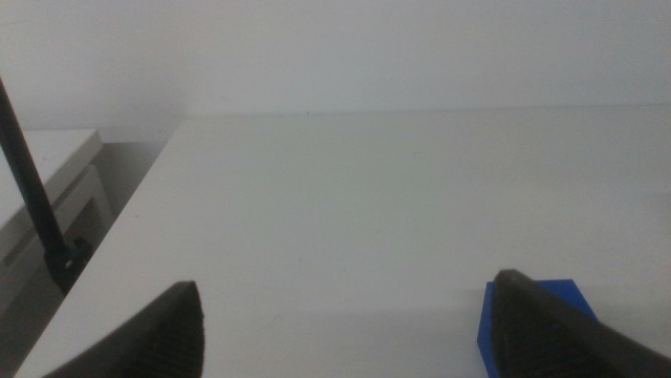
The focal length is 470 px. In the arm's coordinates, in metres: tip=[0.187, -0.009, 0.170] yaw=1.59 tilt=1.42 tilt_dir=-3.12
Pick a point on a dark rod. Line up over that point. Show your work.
Dark rod: at (31, 176)
Spot straight below the gripper: below the picture
Offset right in the picture ≈ -0.262 m
Offset up in the picture ≈ 0.271 m
Picture right, in the arm's axes = (cos(yaw), sin(yaw)) = (cos(1.59), sin(1.59)) = (-0.019, 1.000)
Picture up, in the arm's axes = (-sin(yaw), cos(yaw)) = (-1.000, -0.019)
Move = offset right × picture right + offset up × picture up = -0.262 × (-0.019, 1.000) + 0.271 × (-1.000, -0.019) = (-0.266, -0.267) m
Target = tip + move = (0.187, -0.009) + (-0.266, -0.267) = (-0.079, -0.276) m
Distance to move = √((-0.266)² + (-0.267)²) = 0.377 m
Lined up before moving (within 0.02 m)? 0.377 ≥ 0.02, so no
